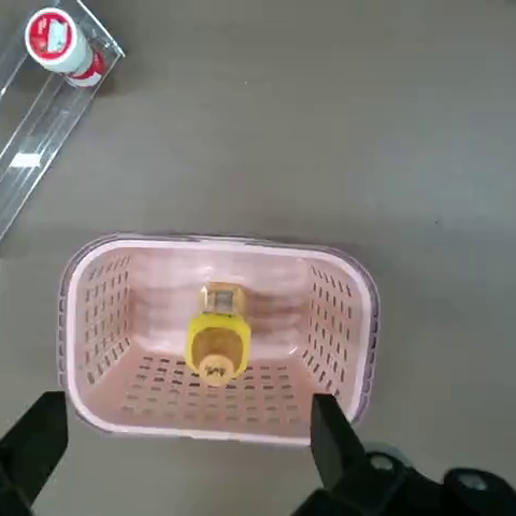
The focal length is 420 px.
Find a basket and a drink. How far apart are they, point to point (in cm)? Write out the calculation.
Basket: at (217, 414), depth ~ 44.5 cm
Drink: at (217, 334), depth ~ 37.7 cm
Gap across the image ~ 9.7 cm
Depth gap = 44.5 - 37.7 = 6.8 cm
Straight-line distance = sqrt(gap across the image**2 + depth gap**2) = sqrt(9.7**2 + 6.8**2) = 11.8 cm
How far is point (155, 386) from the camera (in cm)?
49.1
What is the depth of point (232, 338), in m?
0.378
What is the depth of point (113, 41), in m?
0.474
